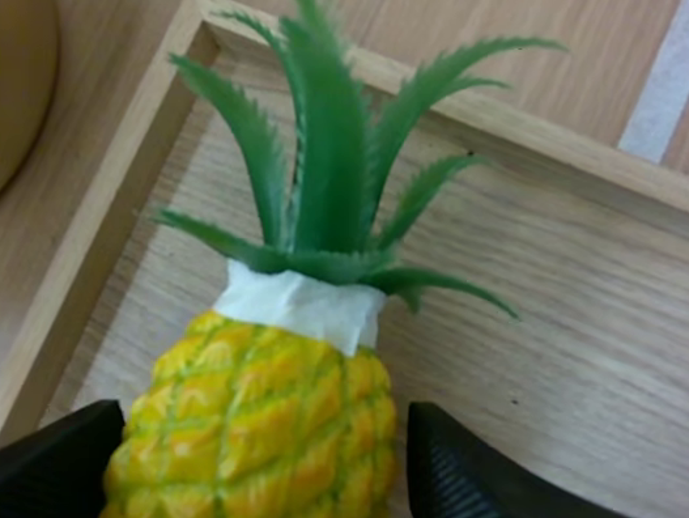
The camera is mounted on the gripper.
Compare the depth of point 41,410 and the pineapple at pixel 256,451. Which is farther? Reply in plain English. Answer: The more distant is point 41,410.
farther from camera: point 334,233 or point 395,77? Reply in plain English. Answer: point 395,77
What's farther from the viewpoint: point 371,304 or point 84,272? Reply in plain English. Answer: I think point 84,272.
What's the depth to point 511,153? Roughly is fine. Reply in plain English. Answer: 13 cm or so.
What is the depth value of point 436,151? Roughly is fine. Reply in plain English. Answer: 14 cm, roughly.
